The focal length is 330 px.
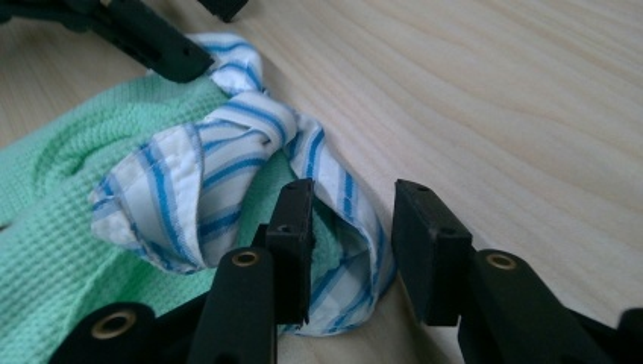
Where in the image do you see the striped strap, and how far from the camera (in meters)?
(332, 190), 0.090 meters

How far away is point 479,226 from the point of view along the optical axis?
0.369ft

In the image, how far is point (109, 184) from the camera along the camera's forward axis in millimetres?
81

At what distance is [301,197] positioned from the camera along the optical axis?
83 mm

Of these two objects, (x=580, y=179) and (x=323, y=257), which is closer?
(x=323, y=257)

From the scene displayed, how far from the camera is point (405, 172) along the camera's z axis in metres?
0.125

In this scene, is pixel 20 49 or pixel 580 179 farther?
pixel 20 49

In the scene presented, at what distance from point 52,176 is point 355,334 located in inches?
5.24

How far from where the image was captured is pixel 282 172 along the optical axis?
4.15 inches

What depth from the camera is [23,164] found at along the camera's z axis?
13.4cm

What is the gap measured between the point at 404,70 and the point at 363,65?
0.019 metres

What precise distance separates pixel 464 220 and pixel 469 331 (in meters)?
0.054

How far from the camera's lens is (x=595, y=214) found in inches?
4.29

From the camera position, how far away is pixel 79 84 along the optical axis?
174mm

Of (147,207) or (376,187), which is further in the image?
(376,187)

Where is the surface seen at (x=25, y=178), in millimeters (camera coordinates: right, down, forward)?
(-120, -1, 132)

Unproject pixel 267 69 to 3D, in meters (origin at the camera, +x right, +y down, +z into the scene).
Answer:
(-0.026, -0.054, 0.158)
